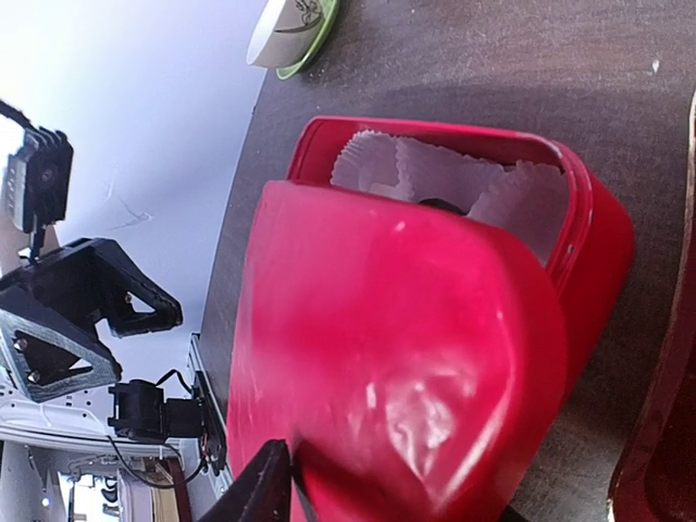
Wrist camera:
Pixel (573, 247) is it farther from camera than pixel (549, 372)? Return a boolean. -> true
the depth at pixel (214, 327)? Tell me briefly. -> The depth at pixel (214, 327) is 54.3 cm.
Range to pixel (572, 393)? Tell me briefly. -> Pixel (572, 393) sits 11.7 cm from the camera.
